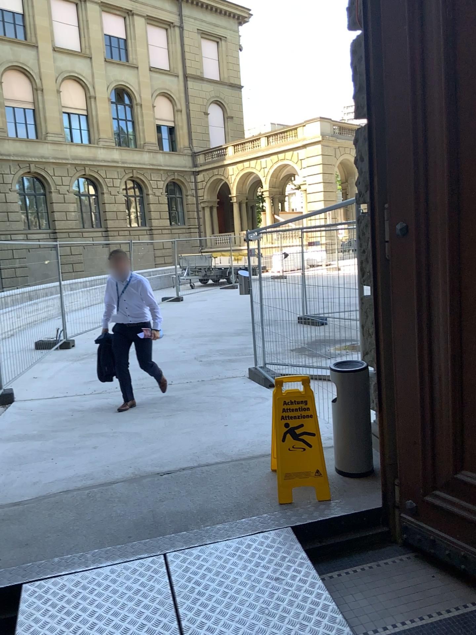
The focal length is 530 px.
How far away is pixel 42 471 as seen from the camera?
3455 mm

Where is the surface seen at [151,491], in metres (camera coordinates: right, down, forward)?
(-0.49, 1.03, 3.00)

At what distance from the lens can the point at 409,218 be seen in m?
2.25

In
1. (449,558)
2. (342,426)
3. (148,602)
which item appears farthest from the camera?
(342,426)

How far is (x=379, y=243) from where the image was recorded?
95.0 inches

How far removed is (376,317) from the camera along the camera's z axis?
2488mm

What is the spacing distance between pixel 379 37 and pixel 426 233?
34.0 inches

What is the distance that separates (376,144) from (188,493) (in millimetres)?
2052

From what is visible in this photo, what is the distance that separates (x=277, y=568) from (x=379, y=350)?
3.51 ft

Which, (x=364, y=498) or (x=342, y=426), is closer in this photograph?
(x=364, y=498)

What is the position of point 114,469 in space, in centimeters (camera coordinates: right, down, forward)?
(-79, 102, 339)

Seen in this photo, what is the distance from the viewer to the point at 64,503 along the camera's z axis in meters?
2.93

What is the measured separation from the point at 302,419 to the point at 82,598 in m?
1.36

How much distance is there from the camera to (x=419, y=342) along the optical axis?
89.9 inches

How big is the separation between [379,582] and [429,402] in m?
0.82

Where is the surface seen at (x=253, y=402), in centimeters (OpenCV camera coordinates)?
(15, 86, 497)

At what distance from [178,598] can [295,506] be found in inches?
32.1

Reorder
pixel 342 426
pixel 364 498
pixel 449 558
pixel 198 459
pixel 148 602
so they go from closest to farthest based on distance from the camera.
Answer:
pixel 148 602, pixel 449 558, pixel 364 498, pixel 342 426, pixel 198 459

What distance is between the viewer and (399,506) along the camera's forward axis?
2535mm

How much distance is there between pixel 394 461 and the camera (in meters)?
2.54

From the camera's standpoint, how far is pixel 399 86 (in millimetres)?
2186
